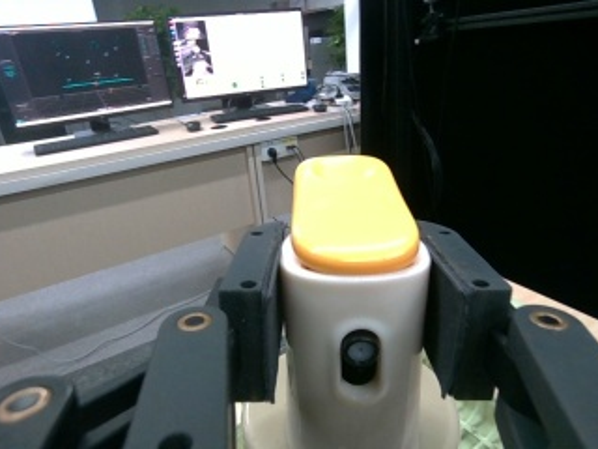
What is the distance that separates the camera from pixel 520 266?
1314 mm

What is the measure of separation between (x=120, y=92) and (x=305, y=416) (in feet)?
6.40

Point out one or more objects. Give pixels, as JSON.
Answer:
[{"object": "orange lid", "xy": [350, 214]}]

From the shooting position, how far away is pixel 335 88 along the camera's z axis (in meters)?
2.09

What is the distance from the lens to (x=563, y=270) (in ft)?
3.91

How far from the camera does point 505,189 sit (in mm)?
1287

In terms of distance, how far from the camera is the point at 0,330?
1820 mm

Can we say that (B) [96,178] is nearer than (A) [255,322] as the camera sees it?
No

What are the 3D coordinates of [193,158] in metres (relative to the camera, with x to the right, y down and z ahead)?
(-0.413, -0.261, 1.612)

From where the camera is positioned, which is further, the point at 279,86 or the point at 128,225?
the point at 279,86

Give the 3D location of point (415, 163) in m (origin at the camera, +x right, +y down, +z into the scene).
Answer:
(0.450, -0.234, 1.543)

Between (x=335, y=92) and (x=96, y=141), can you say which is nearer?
(x=96, y=141)

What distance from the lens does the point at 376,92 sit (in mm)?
1487

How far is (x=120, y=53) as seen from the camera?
1.73 metres

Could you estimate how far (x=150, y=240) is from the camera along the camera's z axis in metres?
1.64

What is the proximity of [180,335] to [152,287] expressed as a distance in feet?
7.00

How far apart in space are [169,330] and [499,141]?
1395 millimetres

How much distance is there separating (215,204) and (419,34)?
1018mm
